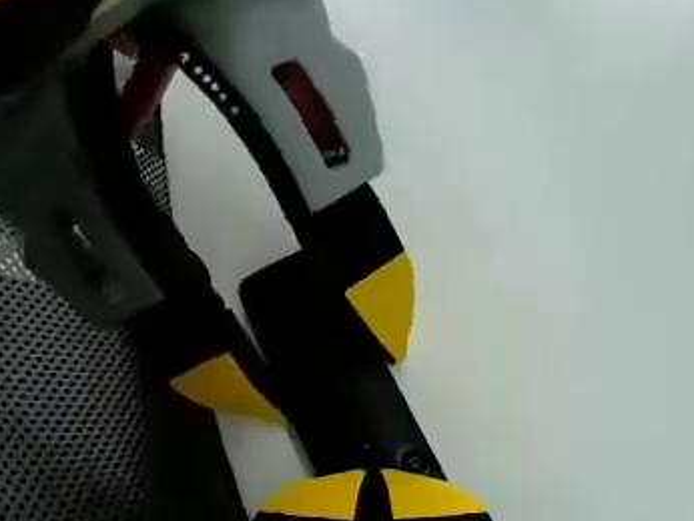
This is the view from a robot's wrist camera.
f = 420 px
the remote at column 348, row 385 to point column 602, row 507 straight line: 106 mm
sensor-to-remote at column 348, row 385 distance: 135 mm
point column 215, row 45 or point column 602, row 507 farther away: point column 602, row 507
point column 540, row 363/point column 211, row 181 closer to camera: point column 540, row 363
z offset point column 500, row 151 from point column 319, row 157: 84 mm
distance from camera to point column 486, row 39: 206 mm
